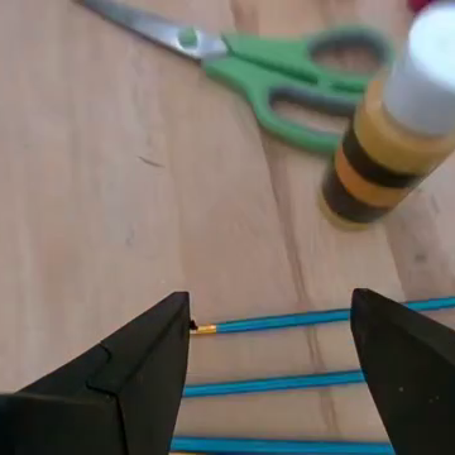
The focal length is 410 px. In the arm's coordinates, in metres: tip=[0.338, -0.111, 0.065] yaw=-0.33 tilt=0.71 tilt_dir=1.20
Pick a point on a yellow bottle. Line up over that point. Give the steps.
Yellow bottle: pixel (416, 116)
Where the gripper would land: (248, 334)
Gap right in the picture: about 0.042 m
Gap up in the picture: about 0.049 m
Picture right, in the arm's axes = (cos(yaw), sin(yaw)) = (cos(-0.33), sin(-0.33)) = (0.946, -0.324)
Picture up, in the arm's axes = (-sin(yaw), cos(yaw)) = (0.324, 0.946)
Move = gap right * picture right + gap up * picture up = 0.042 * (0.946, -0.324) + 0.049 * (0.324, 0.946) = (0.056, 0.033) m
New position = tip + move = (0.338, -0.111) + (0.056, 0.033) = (0.394, -0.078) m
Length of the move = sqrt(0.056^2 + 0.033^2) = 0.065 m
Lined up before moving (within 0.02 m)? 0.065 >= 0.02, so no
